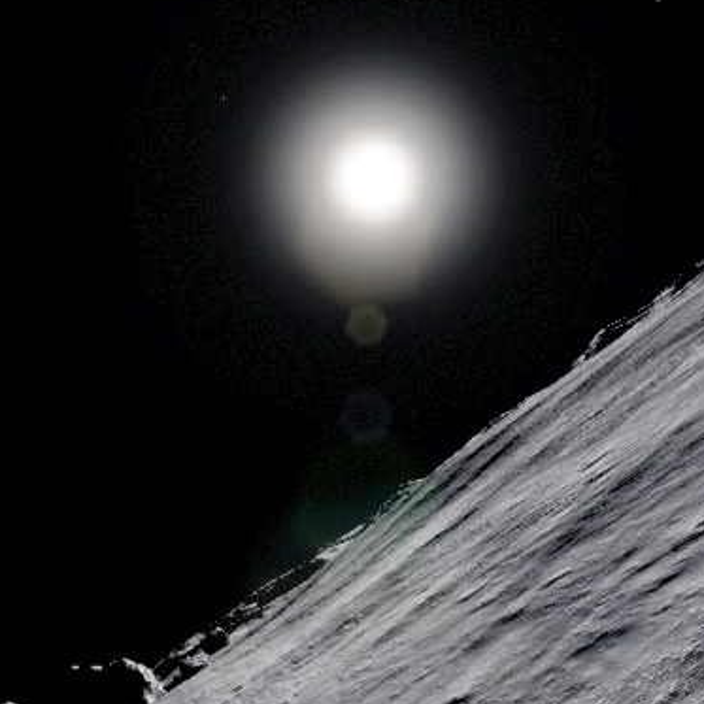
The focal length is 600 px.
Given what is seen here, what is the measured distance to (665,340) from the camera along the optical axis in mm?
42379

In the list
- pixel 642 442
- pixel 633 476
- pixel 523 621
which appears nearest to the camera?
pixel 523 621

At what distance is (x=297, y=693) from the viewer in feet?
70.2

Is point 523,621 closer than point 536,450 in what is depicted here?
Yes

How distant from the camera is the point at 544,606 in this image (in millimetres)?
11757

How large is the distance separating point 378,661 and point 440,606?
2496 millimetres

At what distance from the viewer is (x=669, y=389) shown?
2487 centimetres

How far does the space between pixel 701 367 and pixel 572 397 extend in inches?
1186

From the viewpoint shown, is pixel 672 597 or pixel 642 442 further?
pixel 642 442

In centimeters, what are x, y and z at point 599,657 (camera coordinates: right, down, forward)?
(348, 431, 828)

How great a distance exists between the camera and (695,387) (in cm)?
2108

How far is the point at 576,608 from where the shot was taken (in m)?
10.5

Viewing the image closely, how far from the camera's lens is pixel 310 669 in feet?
81.0

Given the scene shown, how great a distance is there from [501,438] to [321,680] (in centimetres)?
4958

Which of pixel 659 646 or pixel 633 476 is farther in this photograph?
pixel 633 476

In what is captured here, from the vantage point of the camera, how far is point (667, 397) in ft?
77.4

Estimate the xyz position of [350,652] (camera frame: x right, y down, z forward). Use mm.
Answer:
(-28, 11215, 22170)

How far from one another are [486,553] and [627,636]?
13.6 metres

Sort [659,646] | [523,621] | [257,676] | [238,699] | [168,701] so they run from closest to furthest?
[659,646]
[523,621]
[238,699]
[257,676]
[168,701]

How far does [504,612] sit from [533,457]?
2703 cm

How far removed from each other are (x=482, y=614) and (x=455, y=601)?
346 centimetres

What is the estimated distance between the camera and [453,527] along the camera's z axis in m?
36.2

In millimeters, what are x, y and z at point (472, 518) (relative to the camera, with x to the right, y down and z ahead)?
(6921, 9540, 33899)
